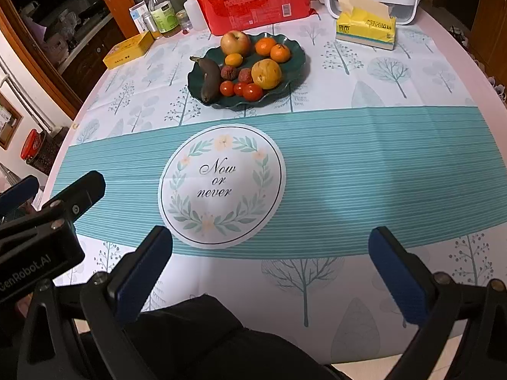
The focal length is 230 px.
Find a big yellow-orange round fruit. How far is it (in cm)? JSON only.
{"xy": [266, 71], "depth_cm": 37.6}
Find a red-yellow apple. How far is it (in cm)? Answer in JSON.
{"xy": [234, 42], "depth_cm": 44.0}
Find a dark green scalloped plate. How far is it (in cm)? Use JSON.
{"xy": [291, 68], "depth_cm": 42.4}
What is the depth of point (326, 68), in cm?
42.6
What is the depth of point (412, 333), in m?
0.179
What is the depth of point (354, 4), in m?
0.417
